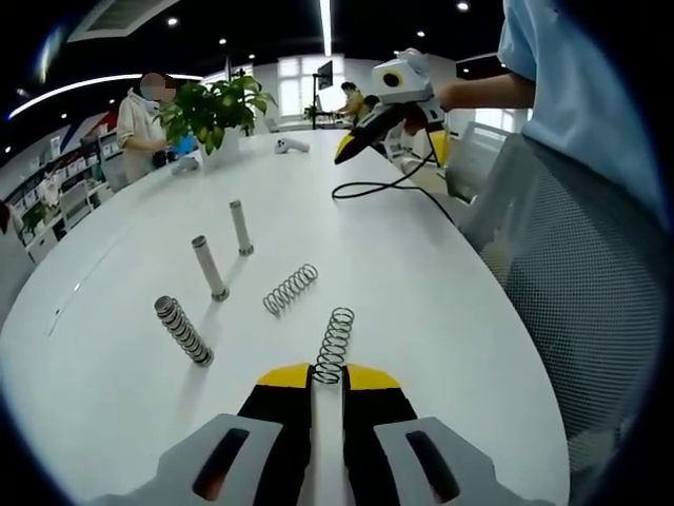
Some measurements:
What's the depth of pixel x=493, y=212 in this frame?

22.6 cm

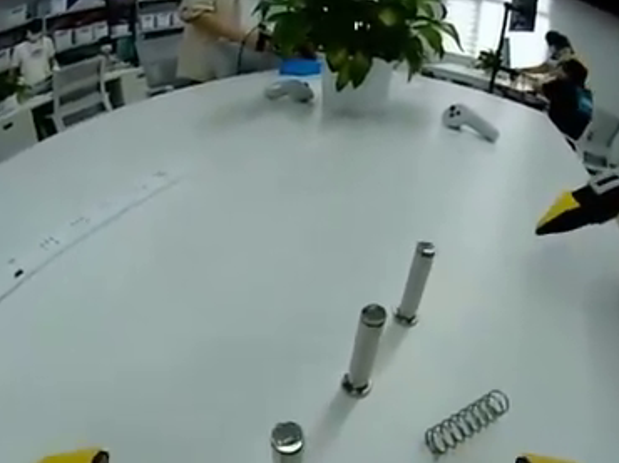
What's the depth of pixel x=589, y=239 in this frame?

34.4 cm

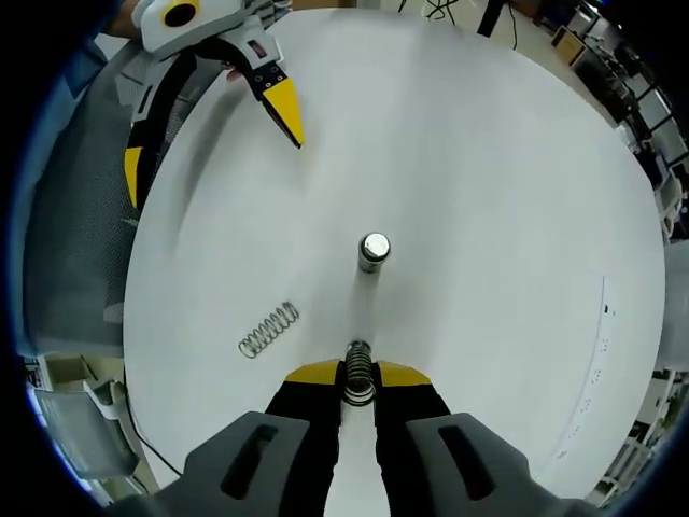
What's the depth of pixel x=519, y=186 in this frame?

16.6 cm

